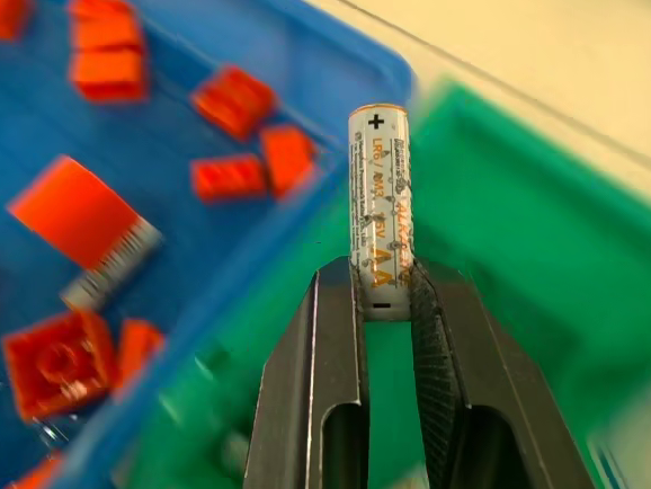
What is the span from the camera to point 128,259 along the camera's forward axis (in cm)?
18.9

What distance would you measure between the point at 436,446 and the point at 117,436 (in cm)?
11.4

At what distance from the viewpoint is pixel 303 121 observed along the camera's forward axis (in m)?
0.22

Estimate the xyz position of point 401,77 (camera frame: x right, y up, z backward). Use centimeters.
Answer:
(3.2, 7.1, -18.7)

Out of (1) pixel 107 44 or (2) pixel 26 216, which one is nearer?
(2) pixel 26 216

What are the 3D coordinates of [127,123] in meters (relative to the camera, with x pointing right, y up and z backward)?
(-0.100, 0.061, -0.222)

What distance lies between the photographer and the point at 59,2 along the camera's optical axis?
0.808ft

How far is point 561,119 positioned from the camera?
0.25 metres

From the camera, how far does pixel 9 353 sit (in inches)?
6.29

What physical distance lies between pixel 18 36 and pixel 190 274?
0.17 metres

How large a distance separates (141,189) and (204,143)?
38 millimetres

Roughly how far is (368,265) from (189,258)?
0.12m

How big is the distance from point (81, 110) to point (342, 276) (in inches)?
8.01

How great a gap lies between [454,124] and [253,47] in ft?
0.38

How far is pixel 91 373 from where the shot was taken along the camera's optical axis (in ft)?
0.53

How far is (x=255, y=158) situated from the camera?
206 mm

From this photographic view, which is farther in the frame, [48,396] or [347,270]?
[48,396]

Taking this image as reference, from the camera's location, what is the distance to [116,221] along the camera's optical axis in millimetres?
185

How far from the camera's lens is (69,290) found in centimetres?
18.6

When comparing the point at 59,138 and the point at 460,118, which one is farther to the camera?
the point at 59,138

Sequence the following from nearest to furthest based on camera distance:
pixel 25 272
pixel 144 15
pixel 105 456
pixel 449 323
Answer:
pixel 449 323, pixel 105 456, pixel 25 272, pixel 144 15

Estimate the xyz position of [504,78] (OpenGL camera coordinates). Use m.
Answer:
(0.102, 0.095, -0.255)

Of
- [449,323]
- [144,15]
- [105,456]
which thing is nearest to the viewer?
[449,323]
